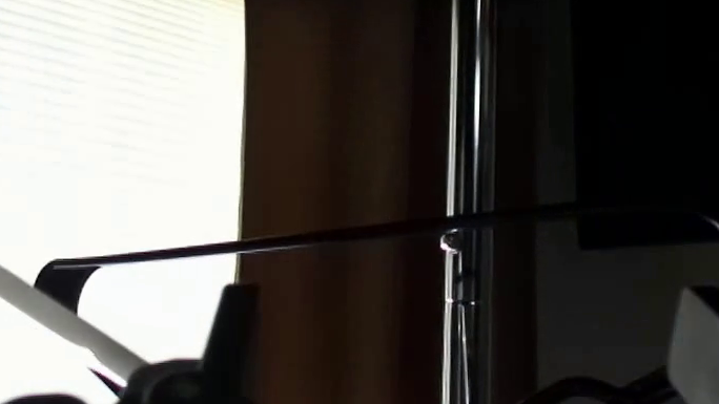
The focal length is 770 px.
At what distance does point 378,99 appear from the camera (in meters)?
1.219

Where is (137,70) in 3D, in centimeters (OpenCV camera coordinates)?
(-33.7, -19.9, 115.5)

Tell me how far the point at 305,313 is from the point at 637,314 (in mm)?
653

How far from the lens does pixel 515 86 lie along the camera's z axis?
150.6 centimetres

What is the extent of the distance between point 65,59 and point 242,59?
0.291m

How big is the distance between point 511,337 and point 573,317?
0.511 feet

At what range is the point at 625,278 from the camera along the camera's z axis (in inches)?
56.79

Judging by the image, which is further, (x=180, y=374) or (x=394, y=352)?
(x=394, y=352)

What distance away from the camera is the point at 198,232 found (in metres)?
1.148

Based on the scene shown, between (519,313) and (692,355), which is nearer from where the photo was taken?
(692,355)

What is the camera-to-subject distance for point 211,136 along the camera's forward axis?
1.200 metres

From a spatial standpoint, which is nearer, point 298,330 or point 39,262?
point 39,262

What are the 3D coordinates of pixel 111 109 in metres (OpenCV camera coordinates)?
(-0.363, -0.136, 1.116)

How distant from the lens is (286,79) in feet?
4.020

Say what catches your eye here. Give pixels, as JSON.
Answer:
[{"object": "thin black triangular clothes hanger", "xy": [345, 235]}]

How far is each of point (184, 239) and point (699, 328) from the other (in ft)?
3.400

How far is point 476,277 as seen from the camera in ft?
1.276

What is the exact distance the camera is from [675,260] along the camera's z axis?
141.9 cm
